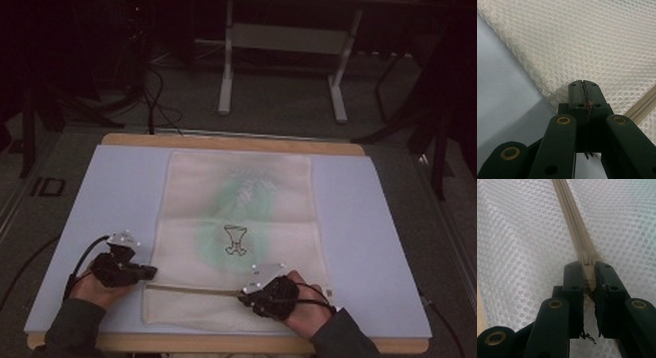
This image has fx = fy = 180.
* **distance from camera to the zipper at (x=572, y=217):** 131 millimetres
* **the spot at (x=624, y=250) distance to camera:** 130 millimetres
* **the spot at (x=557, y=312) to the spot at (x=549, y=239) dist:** 81 millimetres
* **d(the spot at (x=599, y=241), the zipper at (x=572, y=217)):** 27 millimetres
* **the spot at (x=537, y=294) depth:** 117 millimetres
